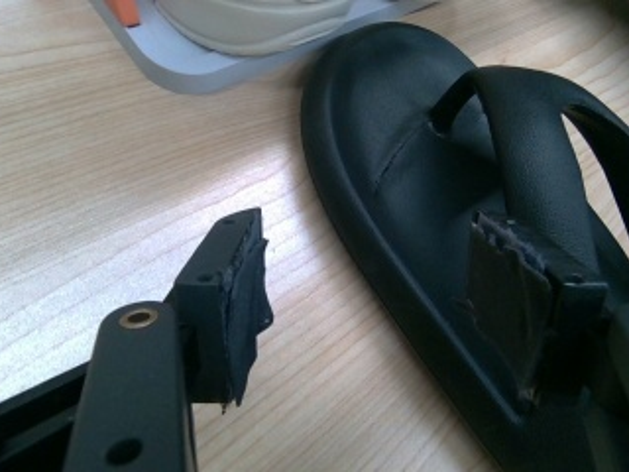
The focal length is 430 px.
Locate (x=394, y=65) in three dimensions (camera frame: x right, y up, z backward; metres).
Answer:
(0.036, 0.077, -0.193)

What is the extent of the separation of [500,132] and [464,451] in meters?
0.12

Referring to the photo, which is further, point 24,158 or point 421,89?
point 421,89

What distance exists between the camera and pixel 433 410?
0.16 m

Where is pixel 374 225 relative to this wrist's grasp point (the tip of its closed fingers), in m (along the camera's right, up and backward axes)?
(0.009, 0.006, -0.044)

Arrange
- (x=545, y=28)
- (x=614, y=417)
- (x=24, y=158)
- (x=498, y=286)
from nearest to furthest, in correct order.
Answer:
(x=614, y=417), (x=498, y=286), (x=24, y=158), (x=545, y=28)

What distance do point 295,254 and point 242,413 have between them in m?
0.06

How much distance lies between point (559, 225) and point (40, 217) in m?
0.17

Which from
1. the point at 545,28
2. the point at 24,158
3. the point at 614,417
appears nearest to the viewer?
the point at 614,417

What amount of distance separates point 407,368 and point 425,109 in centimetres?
11.4

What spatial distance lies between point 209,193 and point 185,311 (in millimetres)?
96

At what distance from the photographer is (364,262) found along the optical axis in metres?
0.16

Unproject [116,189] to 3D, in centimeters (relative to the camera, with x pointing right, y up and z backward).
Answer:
(-7.1, 1.7, -15.4)

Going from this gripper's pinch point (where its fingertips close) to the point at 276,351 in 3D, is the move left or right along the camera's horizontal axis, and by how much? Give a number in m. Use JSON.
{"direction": "left", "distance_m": 0.026}

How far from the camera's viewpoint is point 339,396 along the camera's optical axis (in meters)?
0.15

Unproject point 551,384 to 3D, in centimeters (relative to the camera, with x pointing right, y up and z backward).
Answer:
(4.3, -2.7, -7.7)

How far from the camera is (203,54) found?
175 mm

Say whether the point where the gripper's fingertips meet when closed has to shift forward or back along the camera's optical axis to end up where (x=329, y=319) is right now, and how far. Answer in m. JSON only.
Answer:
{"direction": "forward", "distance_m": 0.048}

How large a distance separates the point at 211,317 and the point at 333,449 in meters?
0.09

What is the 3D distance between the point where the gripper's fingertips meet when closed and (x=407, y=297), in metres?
0.05

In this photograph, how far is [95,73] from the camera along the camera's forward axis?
0.17 m

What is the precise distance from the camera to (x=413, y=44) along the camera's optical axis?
0.20 m

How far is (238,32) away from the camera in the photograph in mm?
164

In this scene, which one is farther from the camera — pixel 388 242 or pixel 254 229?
pixel 388 242

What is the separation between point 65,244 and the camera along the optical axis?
143 mm

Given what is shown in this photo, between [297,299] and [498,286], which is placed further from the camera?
[297,299]

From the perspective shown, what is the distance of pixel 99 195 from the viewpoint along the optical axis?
0.498ft
